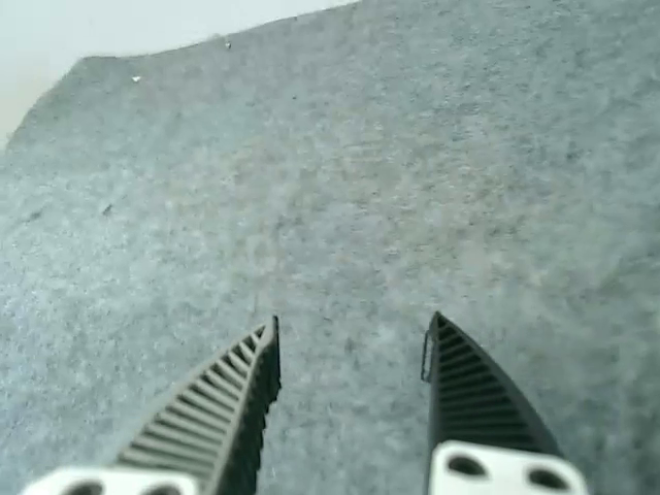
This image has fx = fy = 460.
1. Which is the more faraway one, the spot at [549, 175] or the spot at [521, 34]?
spot at [521, 34]
2. For my depth test, please say which of the spot at [408, 207] and the spot at [551, 354] is the farther object.
spot at [408, 207]
3. depth of the spot at [443, 290]
Use centimeters. Leave out the unit.
19.3
4. Between the spot at [408, 207] and the spot at [551, 354], how far is it in centimeters? Leave out the unit.
8.9
5. Could you work out the distance between the spot at [549, 175] and the spot at [443, 290] in centimeters? Leave out the unit.
7.0
6. need distance the spot at [298, 408] to the spot at [521, 34]
Use centimeters. Leave out the unit.
22.7
7. What's the distance from my viewpoint to the spot at [527, 239] in centimeters? Leave out the unit.
19.2
